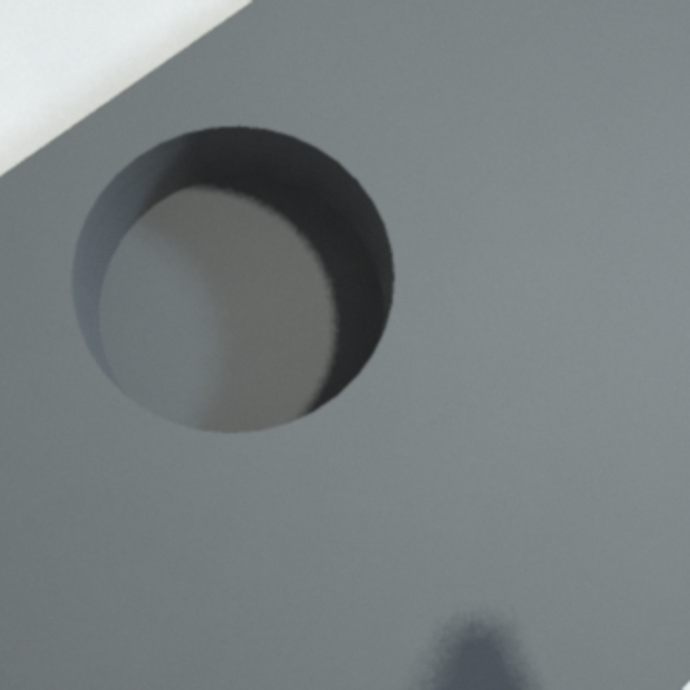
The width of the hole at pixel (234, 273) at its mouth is 47 mm.
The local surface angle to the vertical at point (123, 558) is 90°.
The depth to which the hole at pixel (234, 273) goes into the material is 19 mm.
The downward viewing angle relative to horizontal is 76°.
